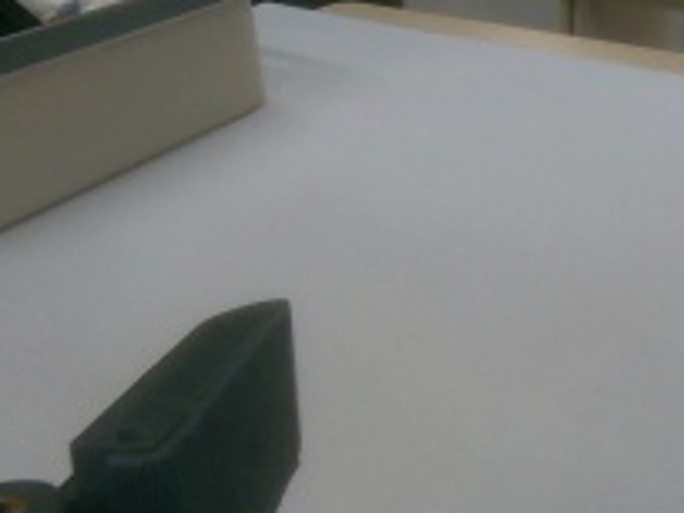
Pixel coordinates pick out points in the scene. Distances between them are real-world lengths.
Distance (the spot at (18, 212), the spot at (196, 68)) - 12.7 cm
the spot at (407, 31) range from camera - 61.0 cm
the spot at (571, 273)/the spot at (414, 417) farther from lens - The spot at (571, 273)
